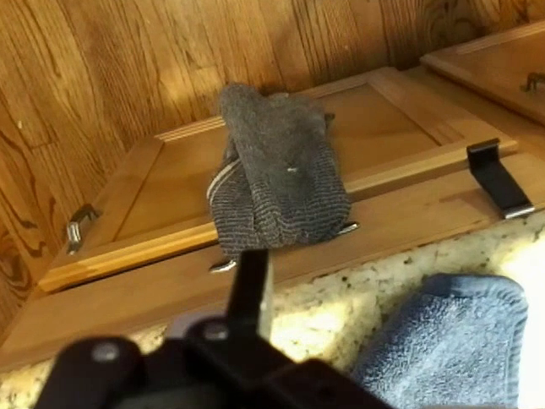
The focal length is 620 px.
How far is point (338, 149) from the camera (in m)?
0.752
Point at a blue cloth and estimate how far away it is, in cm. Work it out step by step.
Pixel: (437, 360)
Endpoints: (369, 344), (520, 344)
Span in pixels = 520 - 369 = 151 px
Real span: about 10.1 cm
Depth = focal length * real span / span in pixels = 620 * 10.1 / 151 = 41.5 cm
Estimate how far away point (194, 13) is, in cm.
119.7
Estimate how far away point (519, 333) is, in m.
0.401
